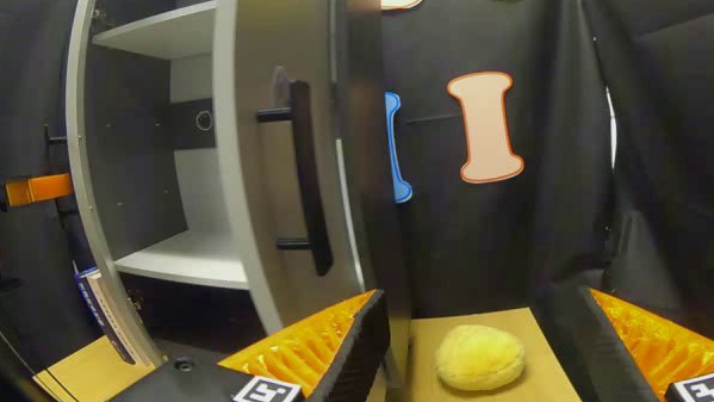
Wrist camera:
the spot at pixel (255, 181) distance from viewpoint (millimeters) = 242
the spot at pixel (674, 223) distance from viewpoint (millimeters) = 585
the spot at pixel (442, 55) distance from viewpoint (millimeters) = 904
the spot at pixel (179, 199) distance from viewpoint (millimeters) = 794
